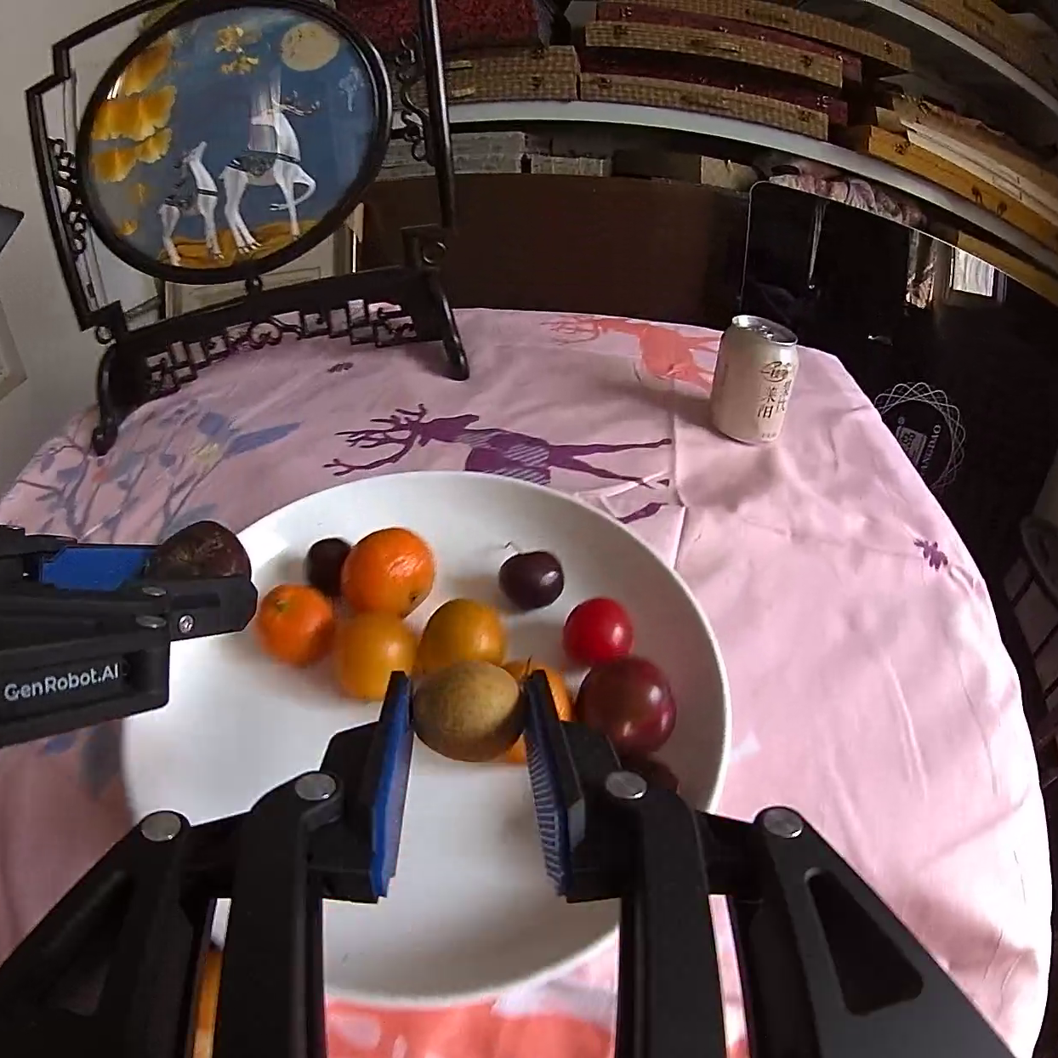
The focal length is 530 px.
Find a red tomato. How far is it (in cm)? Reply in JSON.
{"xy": [598, 629], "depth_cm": 21.1}
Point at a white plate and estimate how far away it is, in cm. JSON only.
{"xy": [275, 740], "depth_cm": 20.8}
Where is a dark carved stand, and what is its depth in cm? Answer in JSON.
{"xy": [232, 144], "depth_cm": 32.4}
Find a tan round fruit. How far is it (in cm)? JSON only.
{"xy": [467, 710], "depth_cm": 10.7}
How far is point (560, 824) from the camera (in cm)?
7.3
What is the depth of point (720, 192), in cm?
76.2
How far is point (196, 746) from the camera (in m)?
0.20
